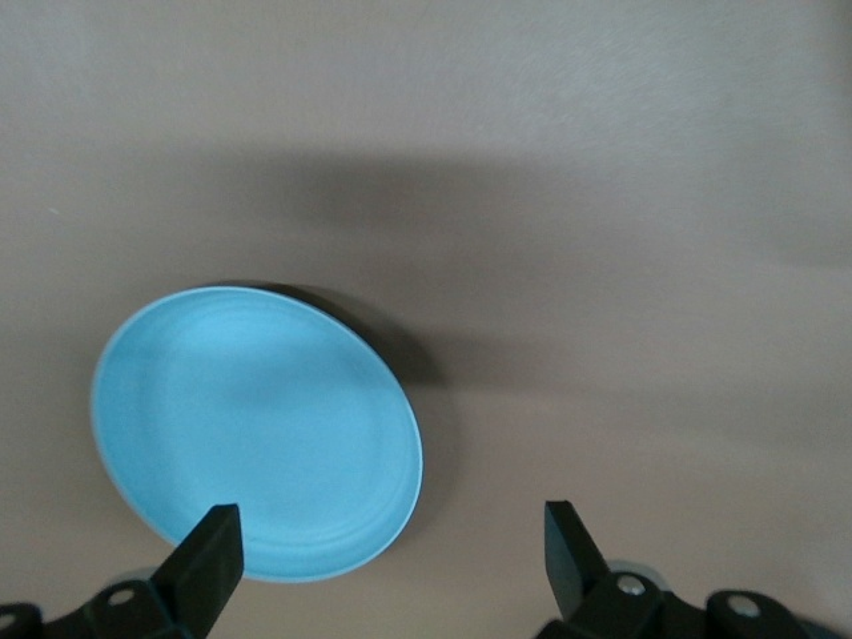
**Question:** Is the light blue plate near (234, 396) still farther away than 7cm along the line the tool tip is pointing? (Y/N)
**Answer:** Y

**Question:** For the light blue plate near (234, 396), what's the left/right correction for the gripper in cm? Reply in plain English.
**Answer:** Should be 10.8cm to the left.

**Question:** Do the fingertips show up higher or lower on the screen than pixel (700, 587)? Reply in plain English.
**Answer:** In the image, the fingertips appear higher than pixel (700, 587).

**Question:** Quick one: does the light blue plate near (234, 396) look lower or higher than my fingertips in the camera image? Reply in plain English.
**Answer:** The light blue plate near (234, 396) is higher in the camera image.

